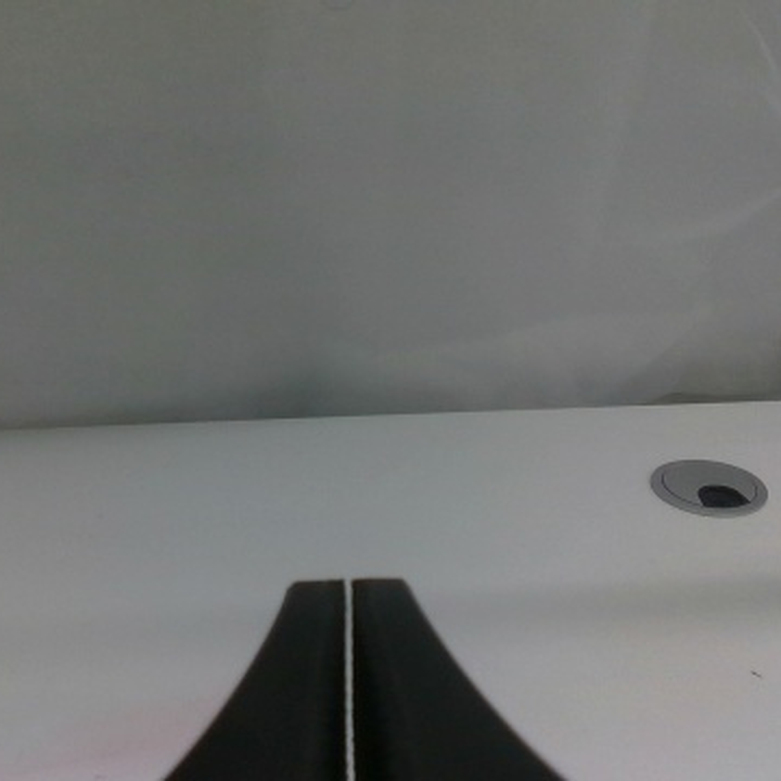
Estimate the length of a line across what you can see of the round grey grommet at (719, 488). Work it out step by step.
Actual span ≈ 5.7 cm
Edge pixels: (651, 488), (764, 488)
Span in the image = 764 - 651 = 113 px
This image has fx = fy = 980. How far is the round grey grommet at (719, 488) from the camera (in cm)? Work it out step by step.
Depth = focal length * actual span / span in the image = 980 * 5.7 / 113 = 49.4 cm
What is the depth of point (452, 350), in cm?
61.4
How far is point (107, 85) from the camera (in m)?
0.53
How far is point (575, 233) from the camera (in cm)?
59.1
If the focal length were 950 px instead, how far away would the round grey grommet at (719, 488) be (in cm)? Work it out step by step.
Depth = focal length * actual span / span in the image = 950 * 5.7 / 113 = 47.9 cm
